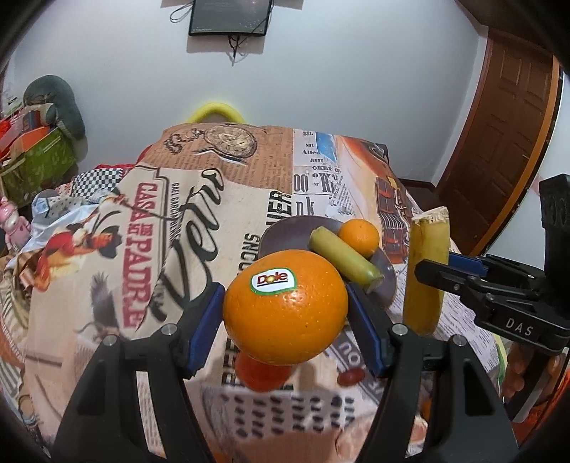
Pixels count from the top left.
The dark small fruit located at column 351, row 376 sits 7 inches from the camera.
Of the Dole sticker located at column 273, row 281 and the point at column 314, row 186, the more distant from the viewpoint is the point at column 314, row 186.
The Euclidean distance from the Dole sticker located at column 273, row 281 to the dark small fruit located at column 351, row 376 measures 6 inches.
